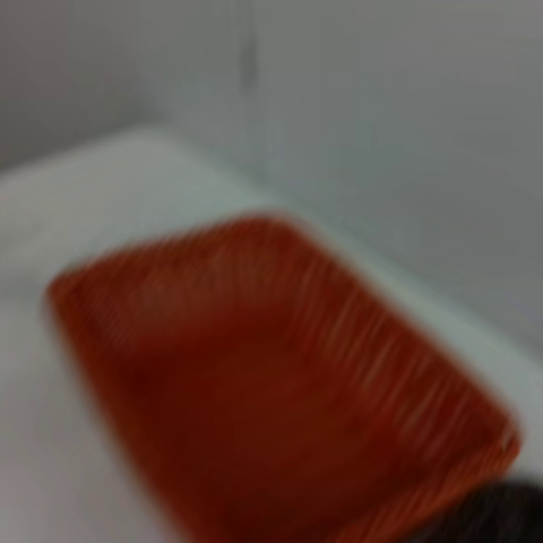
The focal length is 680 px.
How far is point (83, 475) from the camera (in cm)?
46.7
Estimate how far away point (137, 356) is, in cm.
53.3
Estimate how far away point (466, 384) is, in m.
0.46
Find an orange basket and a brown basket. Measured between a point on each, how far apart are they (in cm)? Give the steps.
Orange basket: at (279, 375), depth ≈ 54.5 cm
Brown basket: at (527, 515), depth ≈ 42.9 cm
Gap across the image ≈ 18.2 cm
Depth gap = 54.5 - 42.9 = 11.6 cm
Distance = sqrt(gap across the image^2 + depth gap^2) = sqrt(18.2^2 + 11.6^2) = 21.6 cm
